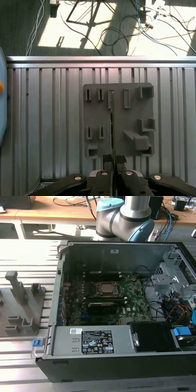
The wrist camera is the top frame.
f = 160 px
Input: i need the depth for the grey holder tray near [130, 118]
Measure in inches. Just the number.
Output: 18.6
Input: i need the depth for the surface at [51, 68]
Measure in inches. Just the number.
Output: 19.2
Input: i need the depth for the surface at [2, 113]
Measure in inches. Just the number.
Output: 17.4
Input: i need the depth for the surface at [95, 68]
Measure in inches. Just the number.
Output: 19.3
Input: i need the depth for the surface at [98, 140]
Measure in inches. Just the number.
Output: 18.5
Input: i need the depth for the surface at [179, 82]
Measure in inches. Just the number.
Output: 19.2
